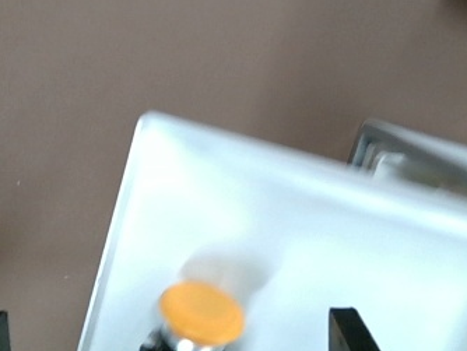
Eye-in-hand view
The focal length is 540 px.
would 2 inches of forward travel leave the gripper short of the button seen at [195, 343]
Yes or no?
yes
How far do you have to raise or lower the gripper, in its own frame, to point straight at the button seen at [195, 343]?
down: 1.7 inches
